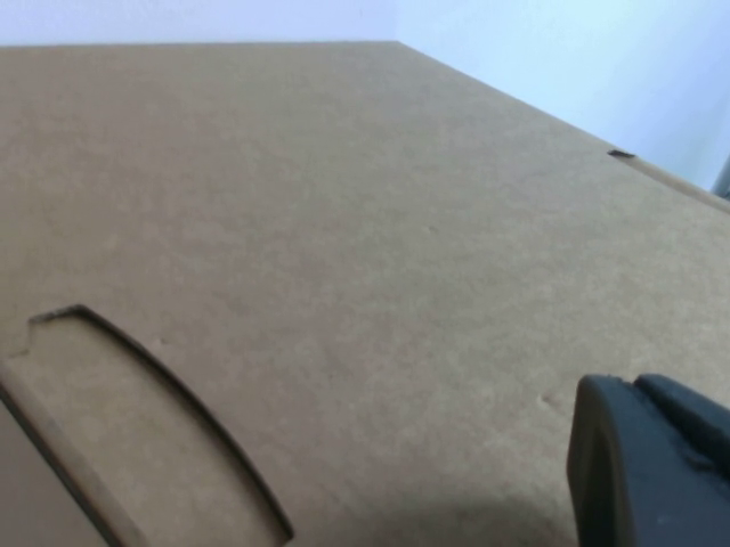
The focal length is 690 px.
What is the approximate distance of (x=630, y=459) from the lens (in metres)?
0.084

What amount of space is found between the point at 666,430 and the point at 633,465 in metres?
0.014

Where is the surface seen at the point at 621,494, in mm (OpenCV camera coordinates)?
(29, 23, 76)

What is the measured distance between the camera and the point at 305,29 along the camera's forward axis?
1.482 feet

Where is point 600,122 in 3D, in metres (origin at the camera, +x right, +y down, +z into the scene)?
(0.259, -0.172, 0.744)

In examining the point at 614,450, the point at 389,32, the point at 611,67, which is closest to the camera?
the point at 614,450

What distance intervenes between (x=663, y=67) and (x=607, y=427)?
788mm

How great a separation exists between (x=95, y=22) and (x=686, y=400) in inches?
14.33

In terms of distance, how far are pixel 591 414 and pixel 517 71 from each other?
0.559m

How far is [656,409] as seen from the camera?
0.100 m

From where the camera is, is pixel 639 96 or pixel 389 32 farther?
pixel 639 96

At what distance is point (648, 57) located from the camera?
74.0cm

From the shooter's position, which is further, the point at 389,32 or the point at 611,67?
the point at 611,67

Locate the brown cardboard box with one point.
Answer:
(343,228)

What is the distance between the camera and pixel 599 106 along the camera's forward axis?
72.6 cm

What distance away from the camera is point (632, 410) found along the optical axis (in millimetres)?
99

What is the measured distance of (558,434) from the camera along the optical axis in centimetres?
16.8

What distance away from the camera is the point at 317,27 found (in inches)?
17.98
